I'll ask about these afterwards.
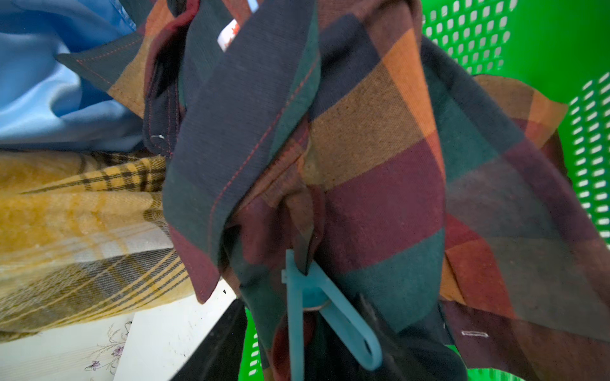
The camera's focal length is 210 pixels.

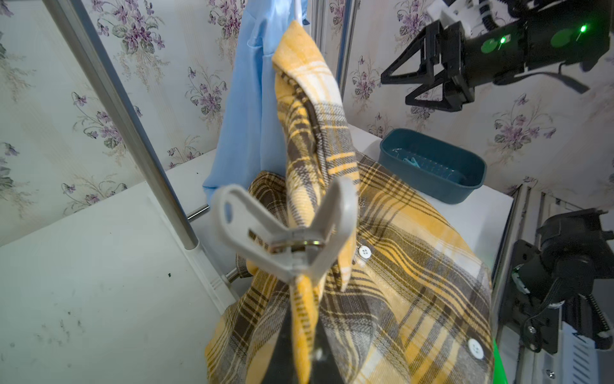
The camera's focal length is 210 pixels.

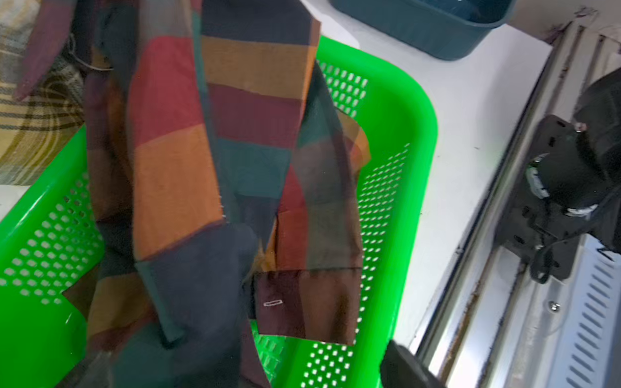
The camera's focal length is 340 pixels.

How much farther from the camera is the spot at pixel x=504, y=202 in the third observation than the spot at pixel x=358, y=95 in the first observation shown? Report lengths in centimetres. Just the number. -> 35.1
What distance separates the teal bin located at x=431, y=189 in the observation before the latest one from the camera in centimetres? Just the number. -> 52.8
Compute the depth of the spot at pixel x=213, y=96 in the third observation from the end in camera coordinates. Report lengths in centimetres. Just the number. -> 7.8
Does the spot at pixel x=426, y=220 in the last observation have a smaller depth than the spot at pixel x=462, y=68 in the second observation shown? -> no
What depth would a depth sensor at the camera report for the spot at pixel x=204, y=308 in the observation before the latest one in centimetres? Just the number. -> 34.5
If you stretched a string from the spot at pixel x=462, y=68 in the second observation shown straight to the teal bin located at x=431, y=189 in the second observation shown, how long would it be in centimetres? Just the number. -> 31.2
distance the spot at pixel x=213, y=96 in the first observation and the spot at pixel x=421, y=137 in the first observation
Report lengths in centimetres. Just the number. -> 7.4
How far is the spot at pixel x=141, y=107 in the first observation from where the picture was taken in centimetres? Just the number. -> 14.8
